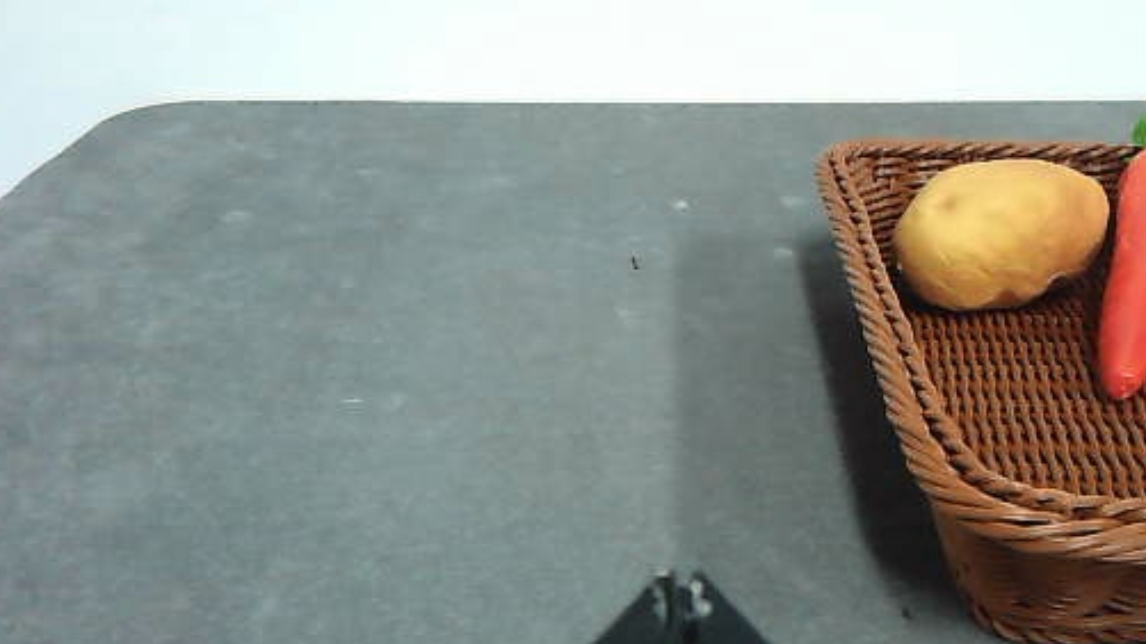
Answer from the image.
In the picture, is moving to the potato at (991, 231) from the centre a move away from or towards the right edge?
towards
If this photo were rotated 180 degrees, would the potato at (991, 231) end up left of centre?
yes
